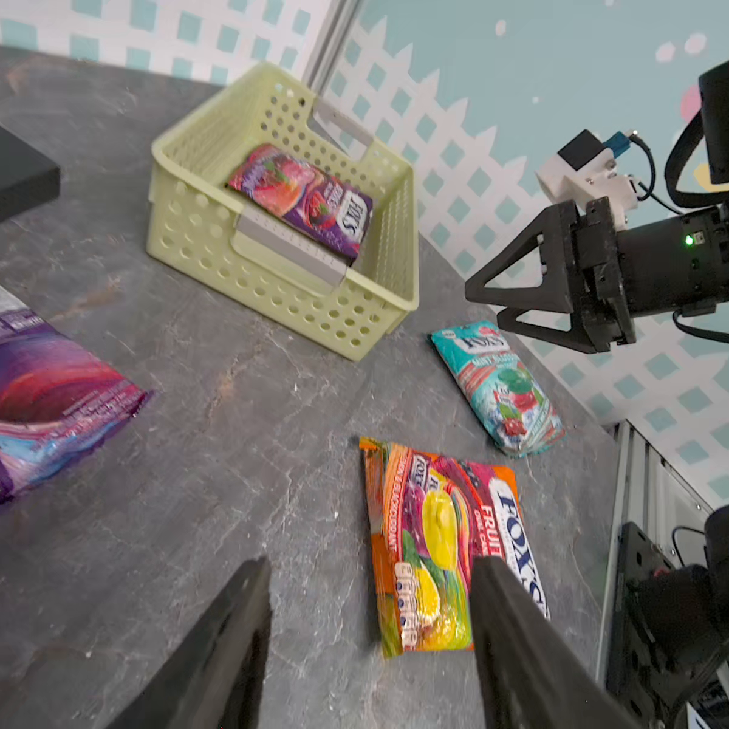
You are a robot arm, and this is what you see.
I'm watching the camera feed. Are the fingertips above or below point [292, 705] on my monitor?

above

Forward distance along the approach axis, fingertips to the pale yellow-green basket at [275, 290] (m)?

0.237 m

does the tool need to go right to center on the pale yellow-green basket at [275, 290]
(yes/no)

no

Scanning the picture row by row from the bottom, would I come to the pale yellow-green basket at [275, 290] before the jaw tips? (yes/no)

no

